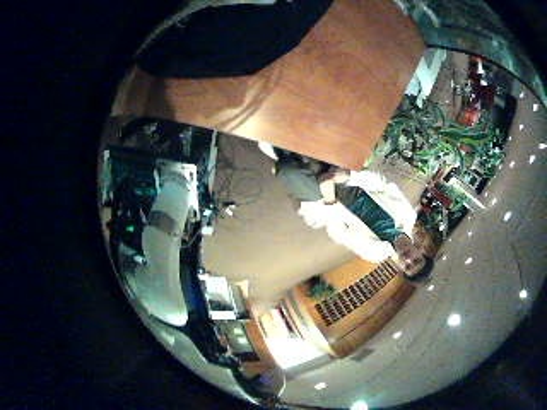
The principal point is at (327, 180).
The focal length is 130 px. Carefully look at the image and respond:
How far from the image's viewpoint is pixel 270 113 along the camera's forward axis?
219 millimetres

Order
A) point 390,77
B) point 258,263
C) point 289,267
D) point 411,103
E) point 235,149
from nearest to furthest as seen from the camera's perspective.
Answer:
1. point 390,77
2. point 411,103
3. point 235,149
4. point 258,263
5. point 289,267

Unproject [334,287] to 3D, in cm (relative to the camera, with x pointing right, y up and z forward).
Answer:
(19.0, -345.7, 336.3)

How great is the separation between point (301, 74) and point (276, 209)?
4.535ft

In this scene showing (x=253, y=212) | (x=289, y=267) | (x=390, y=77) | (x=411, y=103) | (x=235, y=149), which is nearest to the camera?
(x=390, y=77)

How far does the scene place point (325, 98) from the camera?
25.3 centimetres

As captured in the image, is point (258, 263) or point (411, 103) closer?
point (411, 103)

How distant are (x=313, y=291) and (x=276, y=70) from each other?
4751 millimetres

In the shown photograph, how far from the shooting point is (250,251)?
1.521 metres

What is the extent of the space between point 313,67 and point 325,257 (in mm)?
3534

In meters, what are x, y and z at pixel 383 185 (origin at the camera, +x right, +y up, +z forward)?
(0.362, -0.032, 0.797)

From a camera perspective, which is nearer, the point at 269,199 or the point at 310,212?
the point at 310,212

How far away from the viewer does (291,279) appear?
284.8 centimetres

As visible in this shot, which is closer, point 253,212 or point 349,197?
point 349,197

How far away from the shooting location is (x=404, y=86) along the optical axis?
1.082ft

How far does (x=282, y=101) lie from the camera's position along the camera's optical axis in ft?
0.711

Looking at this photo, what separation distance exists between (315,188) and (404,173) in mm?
2679

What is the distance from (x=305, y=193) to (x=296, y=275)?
3.427 metres

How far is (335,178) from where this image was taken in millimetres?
664

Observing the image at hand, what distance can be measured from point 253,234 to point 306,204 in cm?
120.9

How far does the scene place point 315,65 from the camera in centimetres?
20.1

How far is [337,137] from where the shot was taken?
1.074 ft

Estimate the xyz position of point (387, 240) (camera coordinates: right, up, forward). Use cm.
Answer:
(36.1, -36.5, 70.1)
